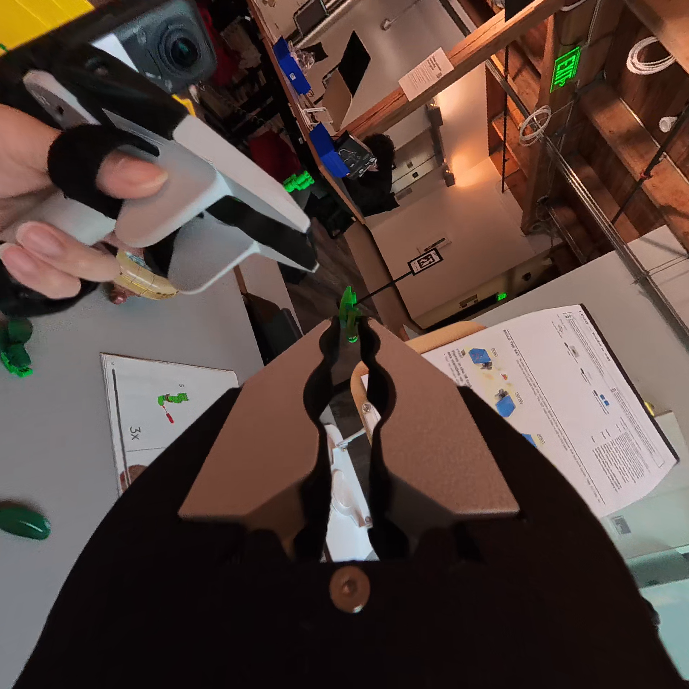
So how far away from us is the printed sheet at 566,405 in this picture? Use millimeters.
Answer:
472 millimeters.
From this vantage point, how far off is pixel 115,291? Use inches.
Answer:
14.5 inches.
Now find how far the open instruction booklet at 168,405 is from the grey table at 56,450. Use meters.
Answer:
0.109 meters.
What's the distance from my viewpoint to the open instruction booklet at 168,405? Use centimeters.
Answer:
37.3 centimeters.
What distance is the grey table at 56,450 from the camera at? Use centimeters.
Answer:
27.0 centimeters.
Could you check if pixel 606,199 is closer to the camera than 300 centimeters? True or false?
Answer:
False.
